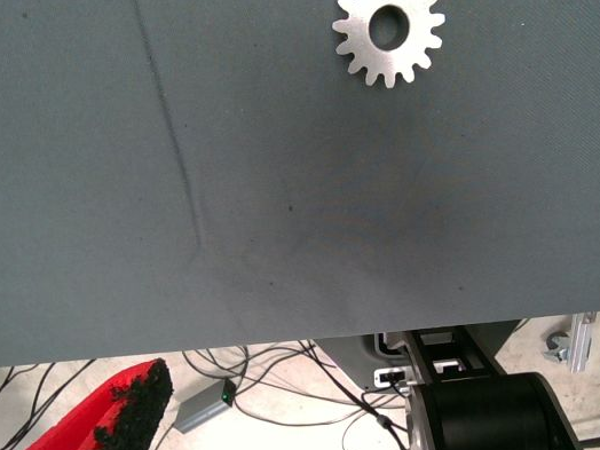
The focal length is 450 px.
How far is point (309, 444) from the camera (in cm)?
160.7
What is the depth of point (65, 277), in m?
0.23
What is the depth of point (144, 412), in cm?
8.3
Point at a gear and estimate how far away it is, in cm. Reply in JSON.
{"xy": [379, 62], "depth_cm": 18.6}
